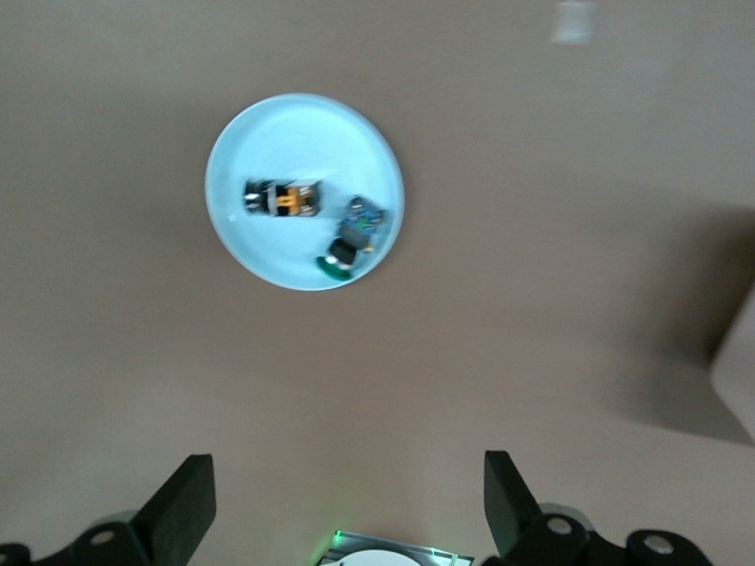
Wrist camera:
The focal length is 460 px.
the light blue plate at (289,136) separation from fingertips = 34 centimeters
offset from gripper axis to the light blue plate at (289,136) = 7 centimeters left, 18 centimeters up
